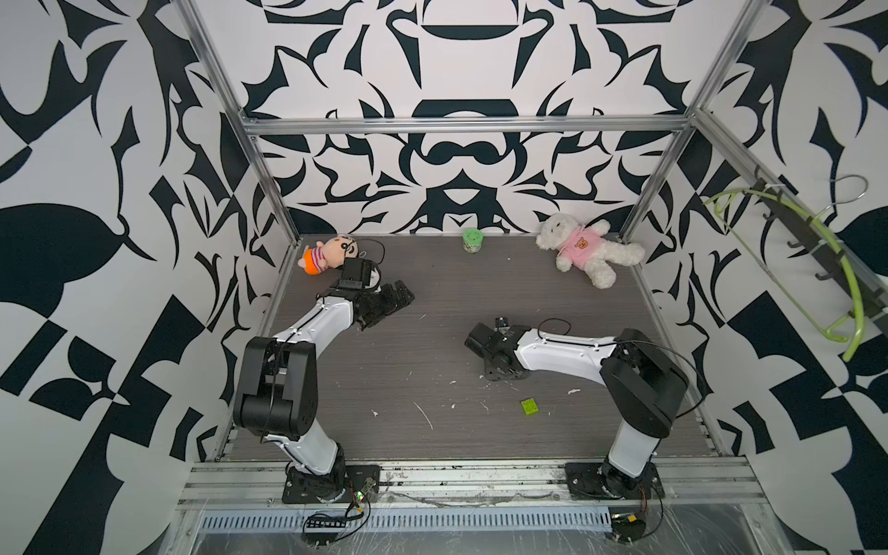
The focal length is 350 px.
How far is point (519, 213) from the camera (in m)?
1.199
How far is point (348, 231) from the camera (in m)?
1.262
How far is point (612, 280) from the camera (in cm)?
101.0
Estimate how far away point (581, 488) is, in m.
0.745
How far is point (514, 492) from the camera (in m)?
0.750
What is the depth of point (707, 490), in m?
0.751
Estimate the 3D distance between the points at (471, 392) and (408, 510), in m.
0.284
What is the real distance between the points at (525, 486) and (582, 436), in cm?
17.6
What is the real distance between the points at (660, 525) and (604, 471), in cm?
16.6
